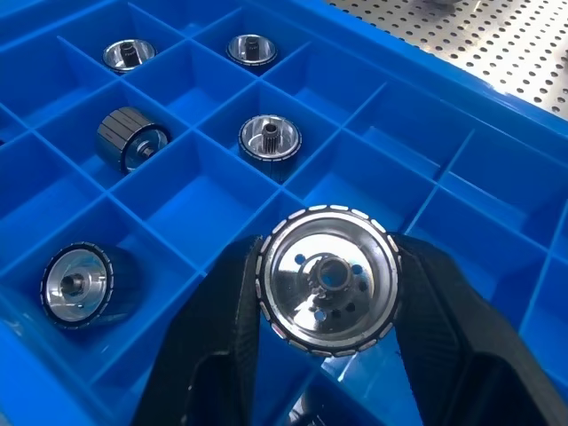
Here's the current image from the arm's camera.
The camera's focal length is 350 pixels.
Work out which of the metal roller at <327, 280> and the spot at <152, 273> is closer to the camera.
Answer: The metal roller at <327, 280>.
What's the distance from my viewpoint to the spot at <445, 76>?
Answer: Roughly 7.2 inches.
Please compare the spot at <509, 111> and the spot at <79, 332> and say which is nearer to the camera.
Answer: The spot at <79, 332>.
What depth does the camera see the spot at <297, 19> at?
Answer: Roughly 8.4 inches.
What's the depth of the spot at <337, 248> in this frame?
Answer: Roughly 3.7 inches.
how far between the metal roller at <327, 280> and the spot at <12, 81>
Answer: Roughly 8.5 inches.
